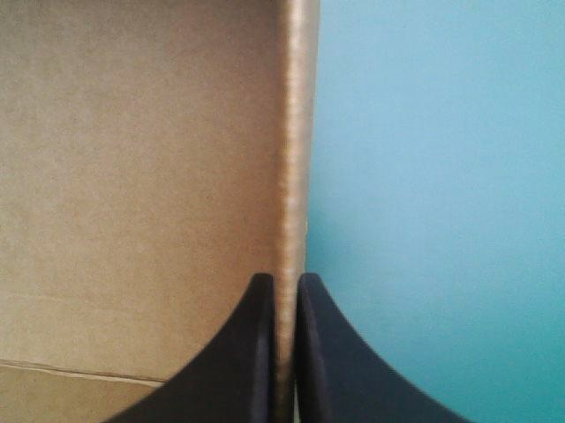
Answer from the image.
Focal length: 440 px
The camera's distance to point (x=341, y=345) comes out to 8 cm.
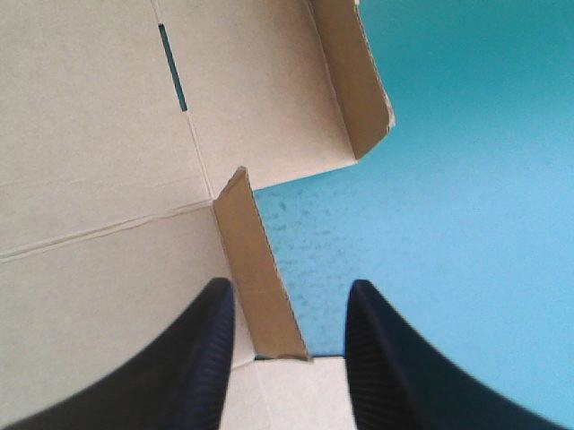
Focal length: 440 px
The camera's distance to point (x=529, y=262) comes out to 32 cm.
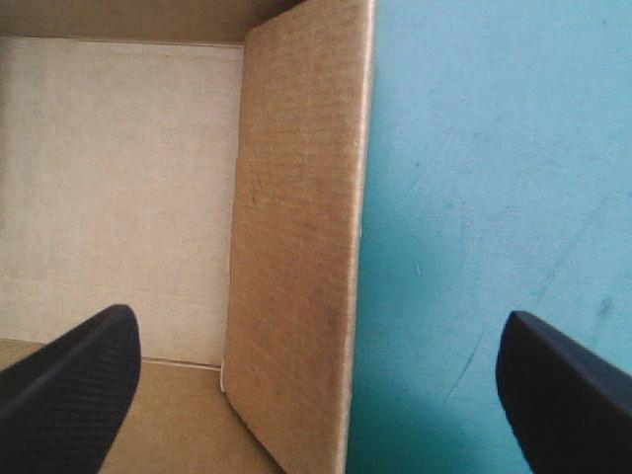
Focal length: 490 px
The camera's distance to point (x=559, y=424) comes out to 10 cm.
